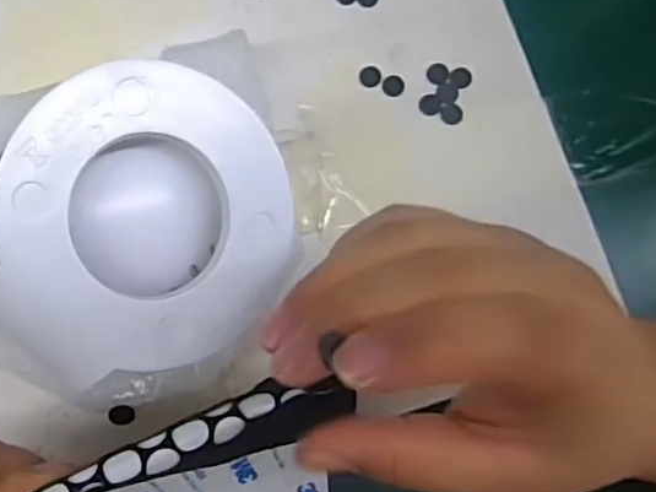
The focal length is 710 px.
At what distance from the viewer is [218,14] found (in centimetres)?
33.7

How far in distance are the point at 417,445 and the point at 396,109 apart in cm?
20.2

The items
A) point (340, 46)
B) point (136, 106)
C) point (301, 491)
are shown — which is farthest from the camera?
point (340, 46)

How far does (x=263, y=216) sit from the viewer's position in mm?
211

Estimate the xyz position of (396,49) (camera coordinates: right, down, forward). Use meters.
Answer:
(0.030, -0.093, 0.356)

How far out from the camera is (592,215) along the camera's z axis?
0.366 metres

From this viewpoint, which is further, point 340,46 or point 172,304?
point 340,46

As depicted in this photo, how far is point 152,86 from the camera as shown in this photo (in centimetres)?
19.4

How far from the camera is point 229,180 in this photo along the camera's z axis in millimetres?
206

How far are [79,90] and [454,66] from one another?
0.220 m

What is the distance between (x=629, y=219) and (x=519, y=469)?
0.211m

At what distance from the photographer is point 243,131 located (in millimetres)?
209

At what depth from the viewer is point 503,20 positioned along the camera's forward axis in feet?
1.212

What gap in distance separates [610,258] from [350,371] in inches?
9.77

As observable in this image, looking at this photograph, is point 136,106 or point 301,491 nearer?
point 136,106

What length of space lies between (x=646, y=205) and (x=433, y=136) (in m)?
0.105

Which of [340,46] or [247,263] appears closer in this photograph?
[247,263]

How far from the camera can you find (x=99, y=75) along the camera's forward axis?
0.187m

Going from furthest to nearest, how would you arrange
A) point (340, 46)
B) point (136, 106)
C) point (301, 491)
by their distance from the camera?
point (340, 46), point (301, 491), point (136, 106)

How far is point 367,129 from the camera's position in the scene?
345mm

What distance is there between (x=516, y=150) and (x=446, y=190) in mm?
40

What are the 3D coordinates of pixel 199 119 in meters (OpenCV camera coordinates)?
(-0.037, -0.036, 0.202)

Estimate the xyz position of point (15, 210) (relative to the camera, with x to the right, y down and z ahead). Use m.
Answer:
(-0.083, -0.010, 0.176)
